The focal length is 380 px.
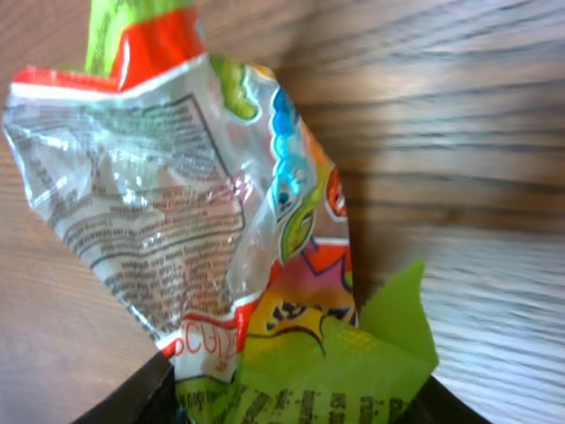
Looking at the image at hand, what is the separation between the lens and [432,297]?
12.8cm

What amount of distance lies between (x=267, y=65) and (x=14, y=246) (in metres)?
0.237

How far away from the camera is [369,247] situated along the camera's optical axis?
0.443 feet

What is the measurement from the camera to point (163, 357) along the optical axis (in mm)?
77

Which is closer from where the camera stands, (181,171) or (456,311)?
(181,171)

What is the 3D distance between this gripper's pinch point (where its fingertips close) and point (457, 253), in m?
0.065

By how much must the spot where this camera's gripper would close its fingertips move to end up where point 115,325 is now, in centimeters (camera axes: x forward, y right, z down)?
(13.3, -9.9, 3.4)

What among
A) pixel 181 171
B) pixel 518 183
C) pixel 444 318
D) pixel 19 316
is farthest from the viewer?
pixel 19 316

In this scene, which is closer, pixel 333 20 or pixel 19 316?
pixel 333 20

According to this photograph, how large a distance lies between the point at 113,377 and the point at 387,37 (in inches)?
9.90

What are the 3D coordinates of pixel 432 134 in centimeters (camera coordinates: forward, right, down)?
(11.5, 4.5, -2.3)

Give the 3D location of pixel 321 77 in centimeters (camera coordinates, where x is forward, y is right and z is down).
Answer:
(12.6, 1.3, -4.5)

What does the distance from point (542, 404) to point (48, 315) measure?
28.8 centimetres

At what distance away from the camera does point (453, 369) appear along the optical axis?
132mm

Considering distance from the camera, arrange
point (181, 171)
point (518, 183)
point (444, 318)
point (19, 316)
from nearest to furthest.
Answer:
point (181, 171)
point (518, 183)
point (444, 318)
point (19, 316)

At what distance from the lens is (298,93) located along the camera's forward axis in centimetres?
13.2

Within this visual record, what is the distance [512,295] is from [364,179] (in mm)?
57

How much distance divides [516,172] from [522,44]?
3.4 centimetres

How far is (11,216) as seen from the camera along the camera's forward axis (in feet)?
0.836

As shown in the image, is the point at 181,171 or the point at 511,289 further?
the point at 511,289

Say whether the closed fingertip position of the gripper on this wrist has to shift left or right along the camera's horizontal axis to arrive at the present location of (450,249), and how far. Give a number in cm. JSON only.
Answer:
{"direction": "right", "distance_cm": 5.4}

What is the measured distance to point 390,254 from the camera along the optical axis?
5.18 inches

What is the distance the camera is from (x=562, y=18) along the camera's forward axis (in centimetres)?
9.3

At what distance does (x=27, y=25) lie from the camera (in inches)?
7.59

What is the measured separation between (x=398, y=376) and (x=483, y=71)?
0.277 feet

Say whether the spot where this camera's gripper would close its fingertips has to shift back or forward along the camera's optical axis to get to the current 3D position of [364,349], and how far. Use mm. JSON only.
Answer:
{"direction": "back", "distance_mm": 26}

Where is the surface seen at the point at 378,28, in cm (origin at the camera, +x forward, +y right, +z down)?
(11.4, 2.9, -5.5)
